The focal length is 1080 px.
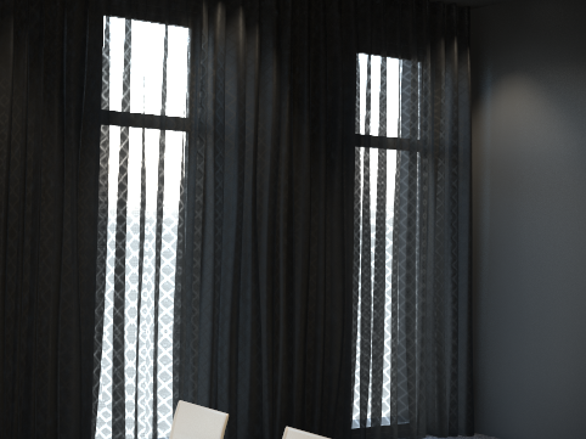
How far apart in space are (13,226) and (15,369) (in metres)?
0.86

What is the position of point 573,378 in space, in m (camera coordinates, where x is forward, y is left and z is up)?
(8.37, -2.07, -1.18)

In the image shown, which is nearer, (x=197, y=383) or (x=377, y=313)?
(x=197, y=383)

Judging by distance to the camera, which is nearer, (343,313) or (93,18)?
(93,18)

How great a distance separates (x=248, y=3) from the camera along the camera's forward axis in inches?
299

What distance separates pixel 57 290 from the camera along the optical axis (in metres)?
6.60

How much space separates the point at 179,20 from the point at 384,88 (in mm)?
1878

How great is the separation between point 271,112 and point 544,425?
3.24 meters

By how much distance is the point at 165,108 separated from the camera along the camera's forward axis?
7107mm

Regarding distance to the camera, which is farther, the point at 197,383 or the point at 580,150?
the point at 580,150

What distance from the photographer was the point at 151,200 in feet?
23.4

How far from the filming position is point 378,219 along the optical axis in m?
8.32

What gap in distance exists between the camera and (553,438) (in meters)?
8.50

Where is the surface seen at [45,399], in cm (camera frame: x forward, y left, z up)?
(659, 153, -111)

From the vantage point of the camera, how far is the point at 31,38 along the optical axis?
6.60m

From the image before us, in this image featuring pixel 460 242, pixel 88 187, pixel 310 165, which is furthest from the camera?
pixel 460 242

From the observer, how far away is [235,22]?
749cm

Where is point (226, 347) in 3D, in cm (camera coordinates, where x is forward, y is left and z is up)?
(743, 46, -87)

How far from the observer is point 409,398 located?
846 cm

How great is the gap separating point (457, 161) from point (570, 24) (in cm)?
134

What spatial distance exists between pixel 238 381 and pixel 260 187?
53.7 inches

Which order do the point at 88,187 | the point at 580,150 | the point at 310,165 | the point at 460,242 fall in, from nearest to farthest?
the point at 88,187 → the point at 310,165 → the point at 580,150 → the point at 460,242

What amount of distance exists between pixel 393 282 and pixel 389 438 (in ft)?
3.86
